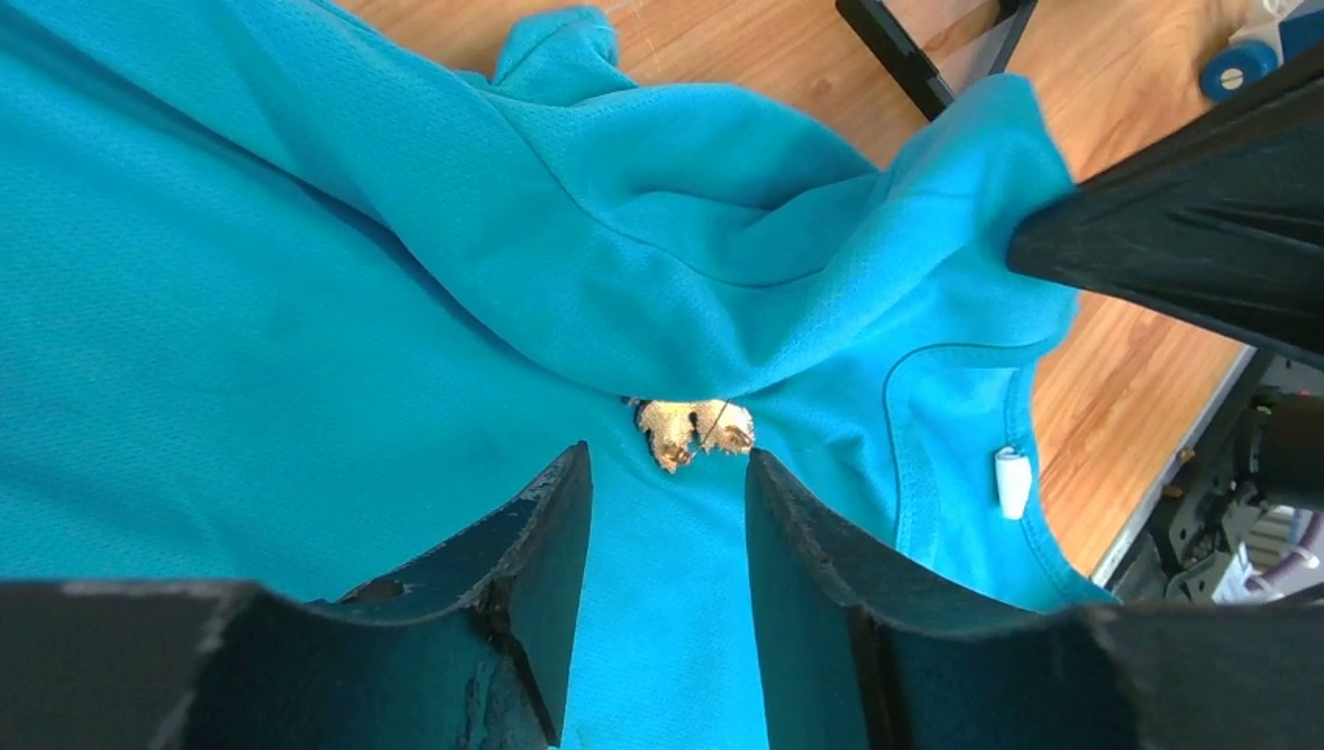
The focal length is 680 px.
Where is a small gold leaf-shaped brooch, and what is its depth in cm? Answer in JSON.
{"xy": [669, 421], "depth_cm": 19.0}
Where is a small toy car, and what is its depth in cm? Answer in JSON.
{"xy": [1281, 32], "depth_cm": 31.2}
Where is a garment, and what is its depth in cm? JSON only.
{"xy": [366, 257], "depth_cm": 15.6}
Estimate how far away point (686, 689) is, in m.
0.208
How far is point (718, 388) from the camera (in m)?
0.164
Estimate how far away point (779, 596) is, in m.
0.097
